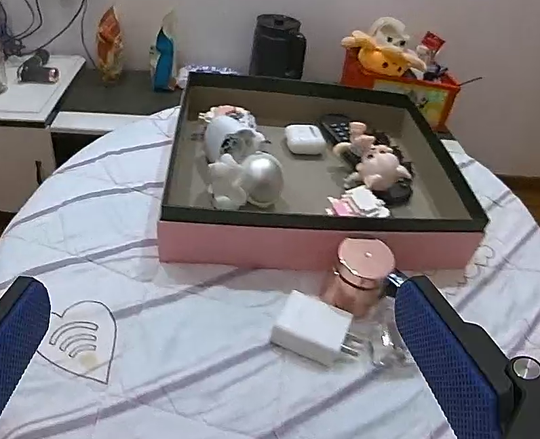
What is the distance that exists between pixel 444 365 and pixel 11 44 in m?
1.45

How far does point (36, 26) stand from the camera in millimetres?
1073

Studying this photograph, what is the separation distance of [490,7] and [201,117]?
4.243ft

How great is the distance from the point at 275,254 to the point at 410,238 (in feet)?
0.37

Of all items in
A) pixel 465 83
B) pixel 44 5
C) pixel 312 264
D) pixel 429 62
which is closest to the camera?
pixel 312 264

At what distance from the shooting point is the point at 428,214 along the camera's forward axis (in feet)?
1.37

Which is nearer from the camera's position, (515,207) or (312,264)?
(312,264)

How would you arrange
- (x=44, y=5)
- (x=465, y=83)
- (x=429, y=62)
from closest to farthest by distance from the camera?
1. (x=44, y=5)
2. (x=429, y=62)
3. (x=465, y=83)

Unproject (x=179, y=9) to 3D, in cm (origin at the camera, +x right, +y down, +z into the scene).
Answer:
(-26.4, -62.7, 112.2)

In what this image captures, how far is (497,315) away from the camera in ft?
1.09

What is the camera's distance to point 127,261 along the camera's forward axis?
0.32 meters

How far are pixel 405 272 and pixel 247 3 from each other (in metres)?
1.05

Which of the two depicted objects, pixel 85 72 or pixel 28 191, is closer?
pixel 28 191

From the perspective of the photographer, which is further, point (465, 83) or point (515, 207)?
point (465, 83)

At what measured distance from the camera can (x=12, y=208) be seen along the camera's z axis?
111.0cm

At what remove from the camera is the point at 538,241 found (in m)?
0.41

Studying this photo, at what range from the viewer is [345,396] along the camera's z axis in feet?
0.88

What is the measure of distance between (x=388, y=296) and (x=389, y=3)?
1.16 m

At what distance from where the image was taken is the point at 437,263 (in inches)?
14.25

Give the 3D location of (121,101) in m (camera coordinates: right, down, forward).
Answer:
(-0.413, -0.324, 1.077)

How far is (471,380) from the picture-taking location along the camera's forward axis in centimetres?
7.7

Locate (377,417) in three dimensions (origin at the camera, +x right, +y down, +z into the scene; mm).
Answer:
(76, 137, 258)

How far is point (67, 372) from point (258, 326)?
0.14 meters
